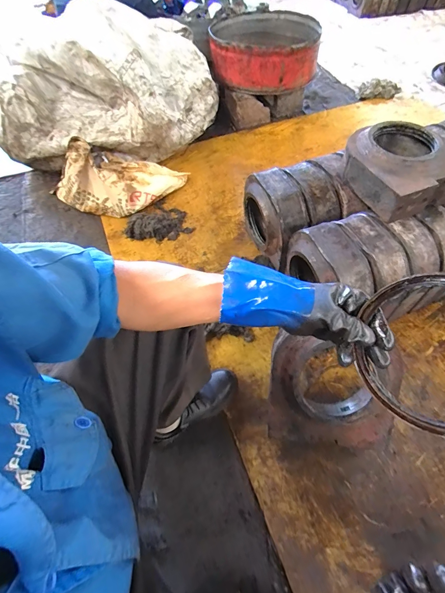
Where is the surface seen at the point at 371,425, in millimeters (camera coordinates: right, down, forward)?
(352, 302, 706)

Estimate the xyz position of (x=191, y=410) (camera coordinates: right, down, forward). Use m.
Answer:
(-0.074, 0.279, 0.774)

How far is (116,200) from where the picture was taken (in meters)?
1.217

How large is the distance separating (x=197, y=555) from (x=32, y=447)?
580 mm

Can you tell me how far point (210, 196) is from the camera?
137.2 centimetres

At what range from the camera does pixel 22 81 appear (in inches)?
52.87

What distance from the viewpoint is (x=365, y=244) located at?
748mm

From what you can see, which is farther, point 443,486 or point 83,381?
point 443,486

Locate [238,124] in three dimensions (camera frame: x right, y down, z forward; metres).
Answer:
(0.096, -0.980, 1.689)

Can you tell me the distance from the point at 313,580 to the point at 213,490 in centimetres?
26.8

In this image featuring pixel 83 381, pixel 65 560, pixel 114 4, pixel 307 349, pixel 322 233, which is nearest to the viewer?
pixel 65 560

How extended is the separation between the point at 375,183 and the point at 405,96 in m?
1.713

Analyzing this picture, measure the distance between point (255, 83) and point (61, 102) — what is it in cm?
91.8

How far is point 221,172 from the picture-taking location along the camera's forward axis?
1.474m

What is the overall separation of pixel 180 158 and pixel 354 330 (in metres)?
1.456

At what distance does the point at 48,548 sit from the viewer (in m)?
0.241

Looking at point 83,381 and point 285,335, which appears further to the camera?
point 285,335

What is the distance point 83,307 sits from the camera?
369mm

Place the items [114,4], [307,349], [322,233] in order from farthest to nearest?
1. [114,4]
2. [322,233]
3. [307,349]

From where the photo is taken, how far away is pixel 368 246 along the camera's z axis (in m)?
0.744

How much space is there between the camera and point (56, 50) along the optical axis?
1.217 meters

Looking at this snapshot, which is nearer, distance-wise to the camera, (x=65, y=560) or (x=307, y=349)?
(x=65, y=560)

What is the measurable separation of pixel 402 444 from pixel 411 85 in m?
2.359
